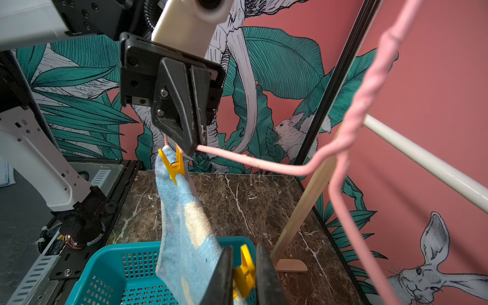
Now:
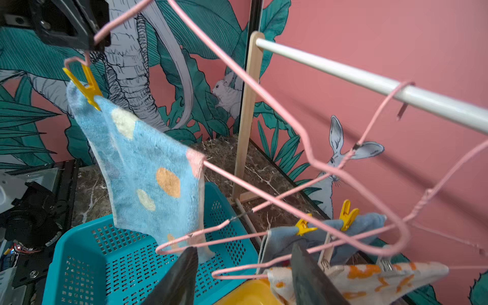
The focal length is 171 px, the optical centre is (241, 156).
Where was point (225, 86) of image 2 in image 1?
[289, 126]
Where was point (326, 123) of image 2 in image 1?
[420, 216]
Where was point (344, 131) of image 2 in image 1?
[453, 242]
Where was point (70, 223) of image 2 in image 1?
[113, 226]
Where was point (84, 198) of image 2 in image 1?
[131, 203]
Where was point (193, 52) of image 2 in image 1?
[266, 89]
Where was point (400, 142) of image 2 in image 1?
out of view
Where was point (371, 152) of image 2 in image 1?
out of view
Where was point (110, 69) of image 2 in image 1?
hidden
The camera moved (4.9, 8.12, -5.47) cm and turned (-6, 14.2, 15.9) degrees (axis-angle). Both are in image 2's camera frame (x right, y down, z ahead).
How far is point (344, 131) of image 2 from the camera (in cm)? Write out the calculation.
Same point in image 1: (453, 242)
Lens distortion: small, but non-square pixels can throw off triangulation
Estimated depth ~ 50.8 cm
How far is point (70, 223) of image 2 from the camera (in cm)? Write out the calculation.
Same point in image 1: (113, 226)
Lens distortion: small, but non-square pixels can throw off triangulation
Estimated depth ~ 47.2 cm
